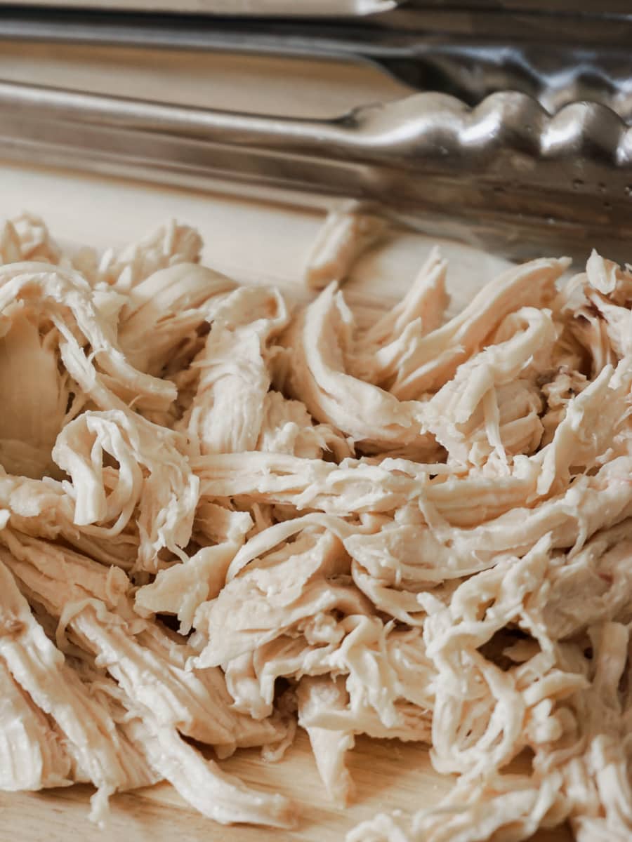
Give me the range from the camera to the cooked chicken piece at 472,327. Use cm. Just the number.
28.7
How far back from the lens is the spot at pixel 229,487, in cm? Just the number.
26.4
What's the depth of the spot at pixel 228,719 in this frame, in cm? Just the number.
24.7
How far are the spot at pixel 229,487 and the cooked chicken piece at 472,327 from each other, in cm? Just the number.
6.2
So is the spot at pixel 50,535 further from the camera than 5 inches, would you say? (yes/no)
Yes
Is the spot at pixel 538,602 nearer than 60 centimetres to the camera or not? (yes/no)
Yes
